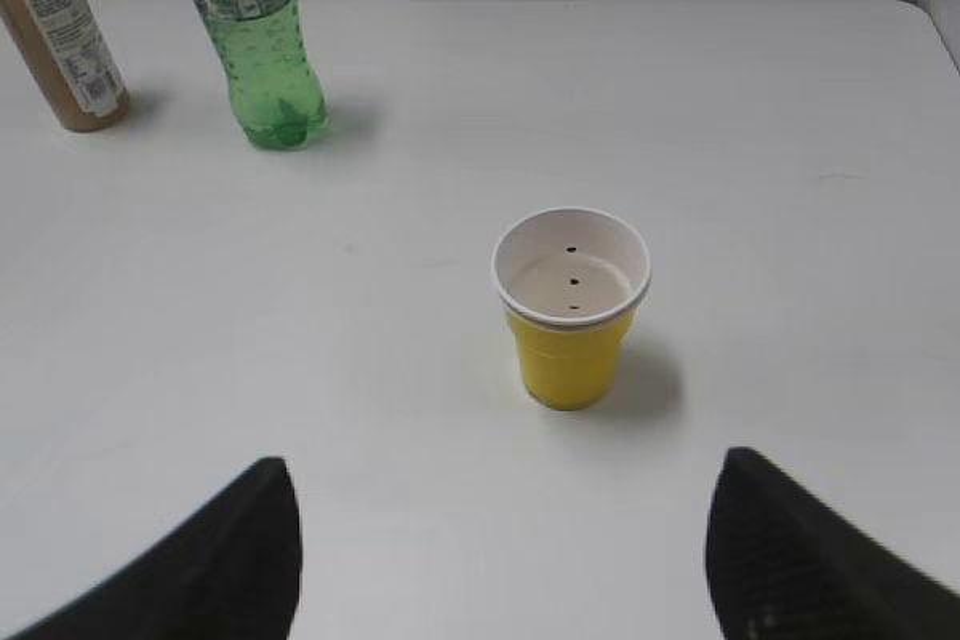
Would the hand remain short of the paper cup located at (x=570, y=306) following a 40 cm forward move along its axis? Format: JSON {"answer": false}
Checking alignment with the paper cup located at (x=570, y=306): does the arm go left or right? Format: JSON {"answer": "right"}
